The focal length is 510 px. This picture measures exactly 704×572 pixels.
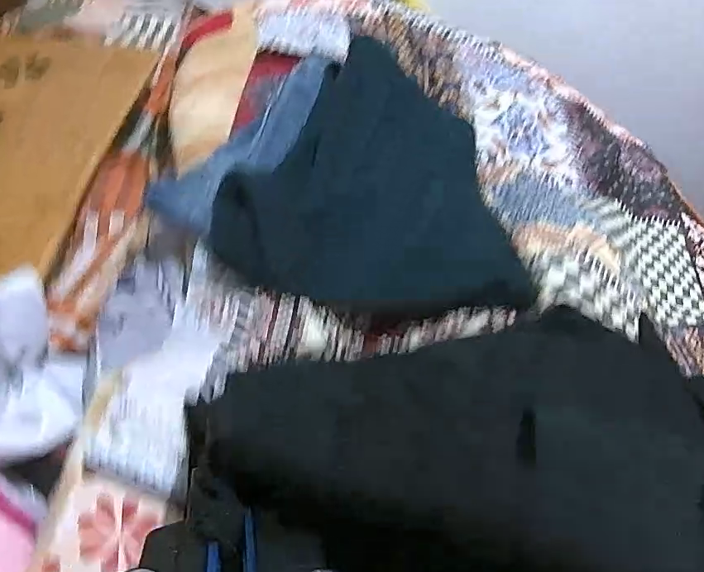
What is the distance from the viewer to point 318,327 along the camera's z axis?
0.352 meters

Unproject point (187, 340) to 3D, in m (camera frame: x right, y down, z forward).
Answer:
(-0.102, 0.033, 0.304)

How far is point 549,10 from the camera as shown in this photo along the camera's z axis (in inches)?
53.67

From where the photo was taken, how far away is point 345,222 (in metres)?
0.406

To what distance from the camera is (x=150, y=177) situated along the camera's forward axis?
0.523 metres

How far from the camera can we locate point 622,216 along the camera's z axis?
0.640 m

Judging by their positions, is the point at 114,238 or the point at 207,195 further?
the point at 114,238

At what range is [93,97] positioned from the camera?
1.629 feet

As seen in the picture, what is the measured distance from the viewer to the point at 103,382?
260mm

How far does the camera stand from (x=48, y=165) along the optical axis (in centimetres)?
40.3

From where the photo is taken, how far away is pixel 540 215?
49.3 centimetres

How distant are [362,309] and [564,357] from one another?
0.148 metres

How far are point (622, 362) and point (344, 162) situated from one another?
27.7 centimetres

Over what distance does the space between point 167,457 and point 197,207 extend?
7.66 inches

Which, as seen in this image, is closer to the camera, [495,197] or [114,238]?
[114,238]

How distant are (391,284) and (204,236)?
0.142 m

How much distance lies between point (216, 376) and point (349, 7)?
0.621 metres

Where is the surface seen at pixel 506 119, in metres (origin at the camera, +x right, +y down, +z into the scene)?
(0.235, -0.245, 0.699)

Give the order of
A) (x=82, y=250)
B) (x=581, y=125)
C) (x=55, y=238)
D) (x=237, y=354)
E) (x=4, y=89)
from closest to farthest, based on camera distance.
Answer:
(x=237, y=354)
(x=55, y=238)
(x=82, y=250)
(x=4, y=89)
(x=581, y=125)

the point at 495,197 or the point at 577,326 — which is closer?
the point at 577,326

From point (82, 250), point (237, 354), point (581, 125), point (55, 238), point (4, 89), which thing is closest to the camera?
point (237, 354)

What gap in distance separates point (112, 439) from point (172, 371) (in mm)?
56

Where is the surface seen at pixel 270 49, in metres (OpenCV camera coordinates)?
(-0.084, -0.293, 0.573)
